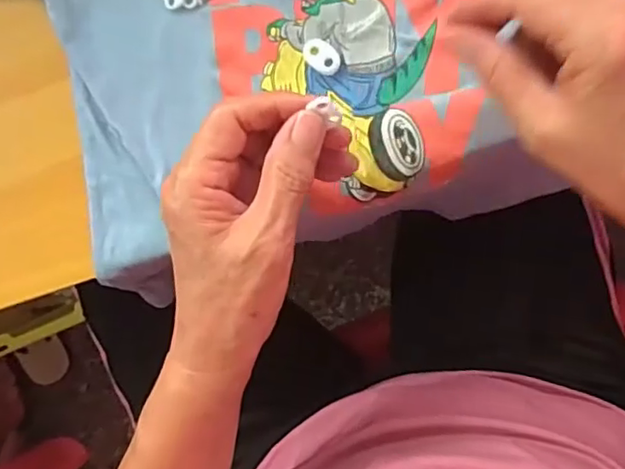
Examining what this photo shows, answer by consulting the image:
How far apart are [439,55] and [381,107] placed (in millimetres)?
42

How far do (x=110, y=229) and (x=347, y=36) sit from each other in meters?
0.180

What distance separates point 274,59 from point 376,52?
5.8cm

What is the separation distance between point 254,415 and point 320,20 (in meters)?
0.323

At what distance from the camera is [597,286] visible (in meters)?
0.461

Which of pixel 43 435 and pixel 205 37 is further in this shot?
pixel 43 435

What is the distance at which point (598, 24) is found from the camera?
224mm

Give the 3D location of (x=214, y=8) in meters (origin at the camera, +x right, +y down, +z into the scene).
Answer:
(-0.057, -0.132, 0.345)

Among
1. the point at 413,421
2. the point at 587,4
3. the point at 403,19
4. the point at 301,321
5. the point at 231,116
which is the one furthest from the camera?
the point at 301,321

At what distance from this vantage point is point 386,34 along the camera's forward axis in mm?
331

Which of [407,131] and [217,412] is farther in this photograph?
[407,131]

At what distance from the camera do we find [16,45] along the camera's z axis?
36.3 cm

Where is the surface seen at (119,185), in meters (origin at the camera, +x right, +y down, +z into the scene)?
(-0.115, -0.029, 0.356)

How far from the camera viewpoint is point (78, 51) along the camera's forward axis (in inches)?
14.00

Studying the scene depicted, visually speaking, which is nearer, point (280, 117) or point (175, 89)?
point (280, 117)

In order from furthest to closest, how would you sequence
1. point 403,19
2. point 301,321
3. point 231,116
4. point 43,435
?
point 43,435, point 301,321, point 403,19, point 231,116

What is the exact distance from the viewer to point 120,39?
35.3 cm

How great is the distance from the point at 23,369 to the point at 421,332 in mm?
679

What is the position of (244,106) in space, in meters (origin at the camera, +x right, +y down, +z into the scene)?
(-0.030, -0.057, 0.263)

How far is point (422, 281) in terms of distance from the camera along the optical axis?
0.526m

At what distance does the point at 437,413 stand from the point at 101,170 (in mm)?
264

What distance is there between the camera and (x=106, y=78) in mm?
355

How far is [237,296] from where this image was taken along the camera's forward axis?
0.261 metres
